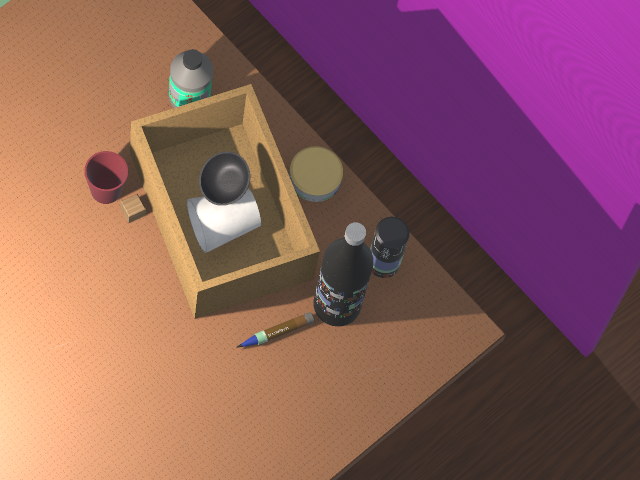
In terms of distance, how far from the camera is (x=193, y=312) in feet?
13.00

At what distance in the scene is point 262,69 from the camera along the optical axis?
16.263 feet

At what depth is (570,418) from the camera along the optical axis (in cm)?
474.1

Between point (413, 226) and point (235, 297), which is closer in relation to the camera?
point (235, 297)

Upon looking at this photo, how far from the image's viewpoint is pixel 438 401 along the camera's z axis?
4732 millimetres

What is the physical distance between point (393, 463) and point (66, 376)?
3.105 feet

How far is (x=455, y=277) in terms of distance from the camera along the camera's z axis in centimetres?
482.8

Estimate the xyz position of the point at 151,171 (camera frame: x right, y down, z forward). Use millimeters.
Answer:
(-260, -106, 3928)

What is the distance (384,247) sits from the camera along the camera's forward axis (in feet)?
12.82

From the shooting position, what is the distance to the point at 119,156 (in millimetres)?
3981

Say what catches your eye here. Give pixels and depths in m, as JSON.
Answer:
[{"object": "cup", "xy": [106, 176], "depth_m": 4.043}]

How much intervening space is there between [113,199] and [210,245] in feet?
0.60

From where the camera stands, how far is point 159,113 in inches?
156.14

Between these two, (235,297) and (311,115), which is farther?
(311,115)

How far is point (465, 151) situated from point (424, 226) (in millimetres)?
280

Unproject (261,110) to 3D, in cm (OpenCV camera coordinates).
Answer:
(-9.2, -20.3, 398.3)

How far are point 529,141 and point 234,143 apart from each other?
57.6cm
